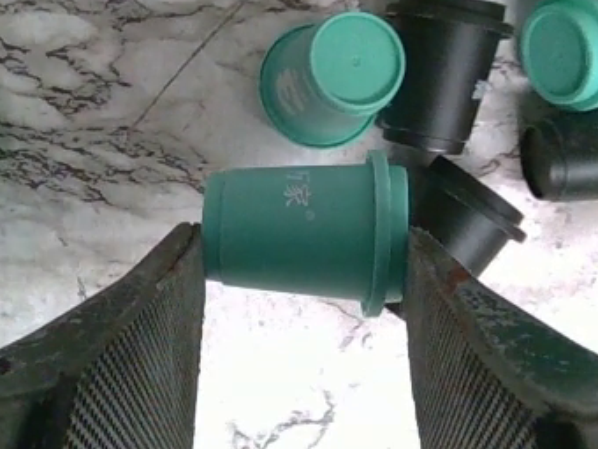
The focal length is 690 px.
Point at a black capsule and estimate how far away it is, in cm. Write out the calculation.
Pixel: (466, 219)
Endpoints: (413, 172), (502, 249)
Size in pixels = sqrt((502 - 413)^2 + (249 - 172)^2) = 118 px
True size: about 3.2 cm
Distance from the camera = focal length * true size / size in pixels = 690 * 3.2 / 118 = 18.7 cm
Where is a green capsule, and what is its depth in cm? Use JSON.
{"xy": [301, 226], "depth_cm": 14.4}
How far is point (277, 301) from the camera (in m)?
0.201
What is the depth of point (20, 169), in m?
0.184
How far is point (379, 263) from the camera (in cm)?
14.1
